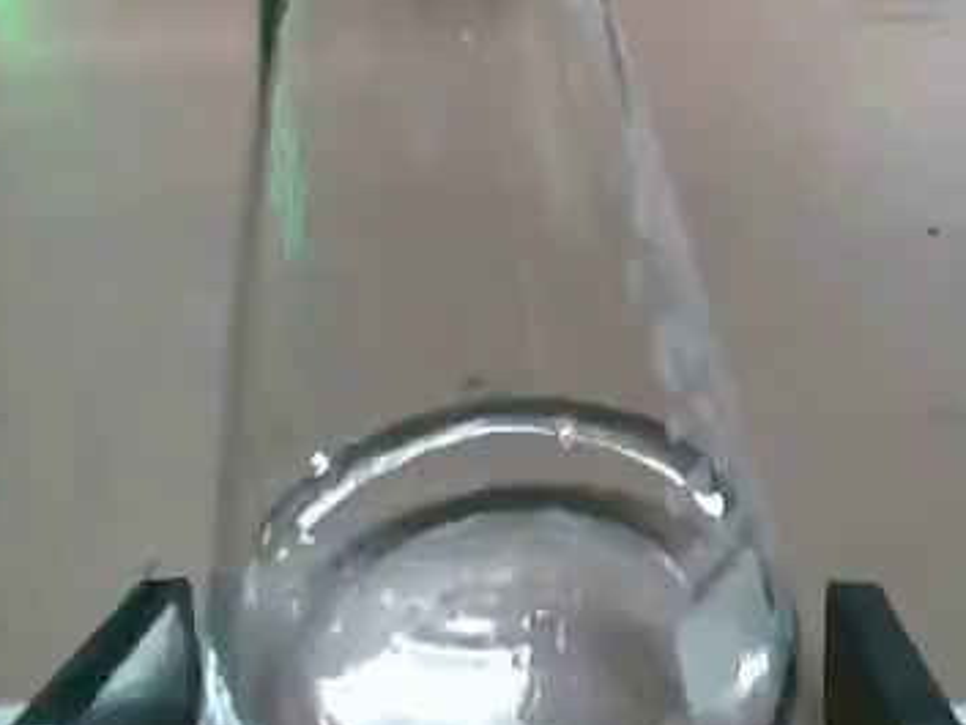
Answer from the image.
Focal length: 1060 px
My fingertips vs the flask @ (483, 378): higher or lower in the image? In the image, the fingertips appear lower than the flask @ (483, 378).
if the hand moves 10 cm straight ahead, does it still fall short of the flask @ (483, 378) nope
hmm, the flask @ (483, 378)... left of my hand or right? Confirmed: left.
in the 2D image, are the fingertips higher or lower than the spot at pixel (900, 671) In the 2D image, the fingertips appear higher than the spot at pixel (900, 671).
